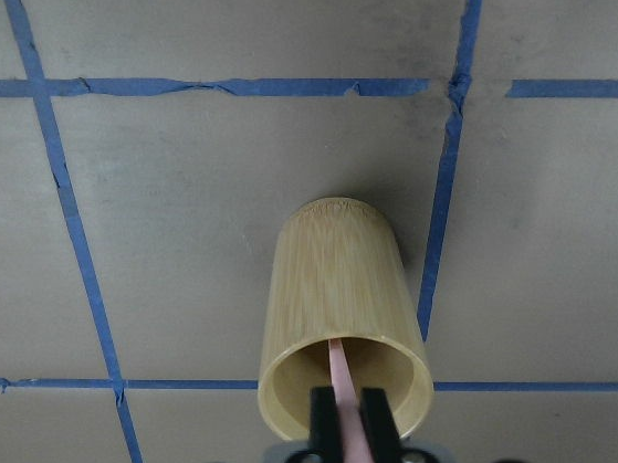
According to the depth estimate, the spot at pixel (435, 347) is 38 cm from the camera.
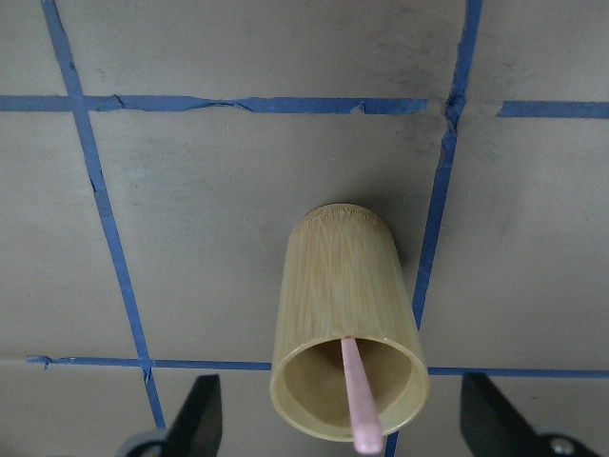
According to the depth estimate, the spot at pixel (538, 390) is 40 cm from the camera.
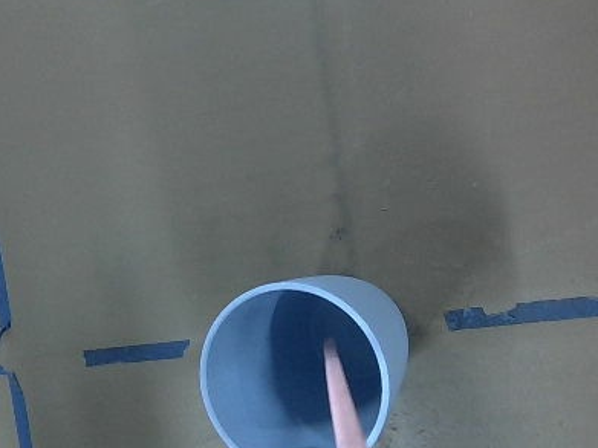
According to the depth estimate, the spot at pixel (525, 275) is 34 cm from the camera.
